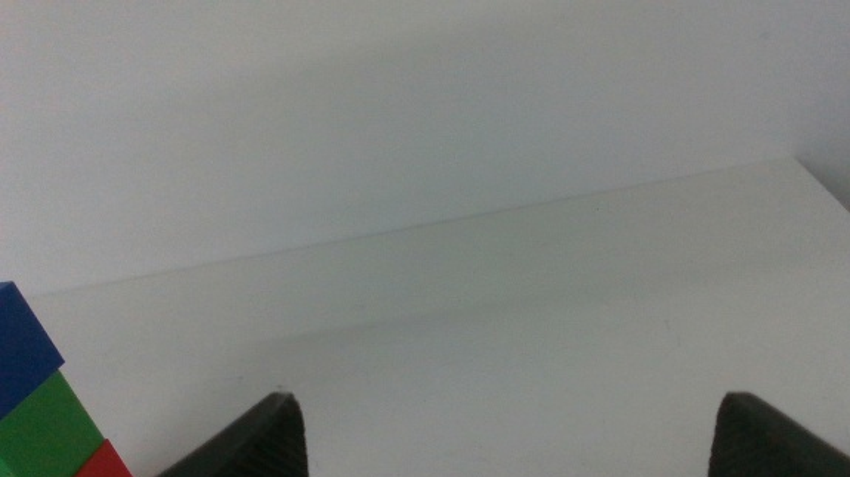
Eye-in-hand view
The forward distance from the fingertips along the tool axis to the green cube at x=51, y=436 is 18 cm.
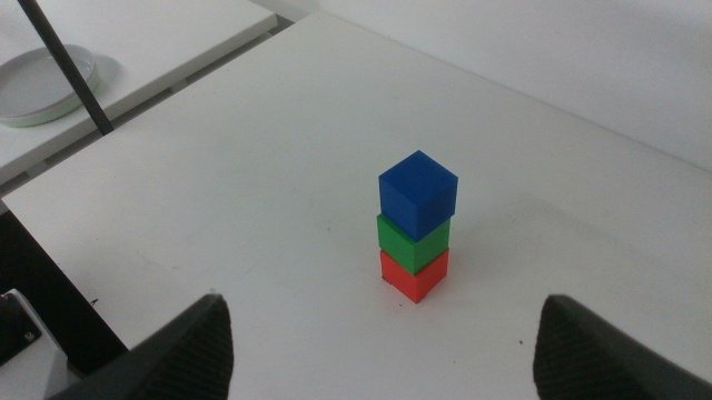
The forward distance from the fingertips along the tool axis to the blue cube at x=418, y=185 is 31 cm.
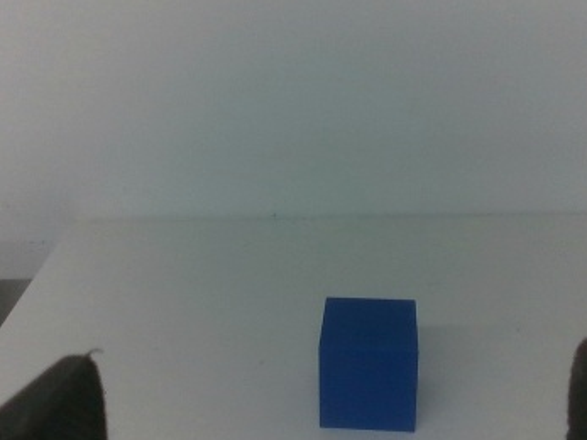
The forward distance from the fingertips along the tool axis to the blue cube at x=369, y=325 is 25 cm.
